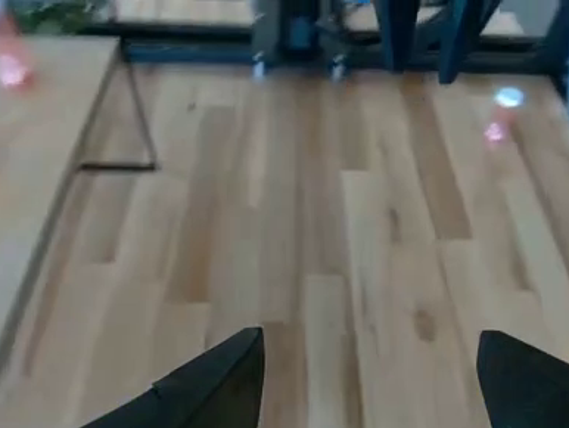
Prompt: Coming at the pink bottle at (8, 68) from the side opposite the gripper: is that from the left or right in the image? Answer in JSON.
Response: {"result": "left"}

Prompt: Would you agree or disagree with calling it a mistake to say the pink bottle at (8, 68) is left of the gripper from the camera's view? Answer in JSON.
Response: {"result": "disagree"}

